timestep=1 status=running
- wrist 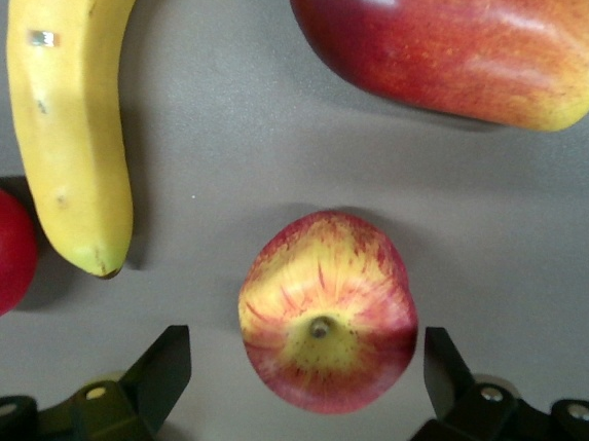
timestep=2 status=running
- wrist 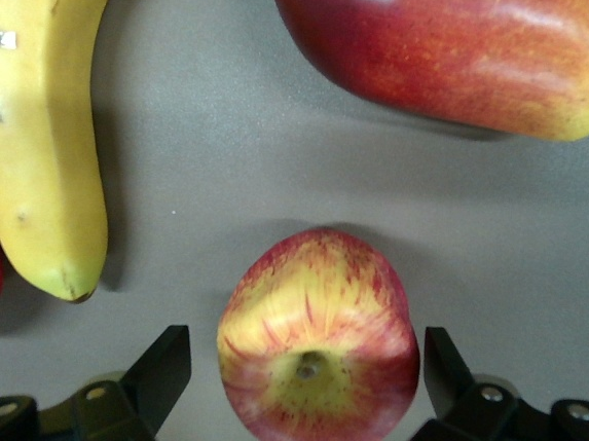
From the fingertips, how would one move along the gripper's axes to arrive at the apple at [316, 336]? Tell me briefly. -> Roughly 0.2 inches to the right, 1.0 inches up and 1.8 inches back.
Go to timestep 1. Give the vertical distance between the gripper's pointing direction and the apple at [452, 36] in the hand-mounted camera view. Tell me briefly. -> I'd say 4.6 inches up.
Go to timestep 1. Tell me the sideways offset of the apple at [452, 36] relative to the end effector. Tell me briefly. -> Looks like 1.9 inches to the right.
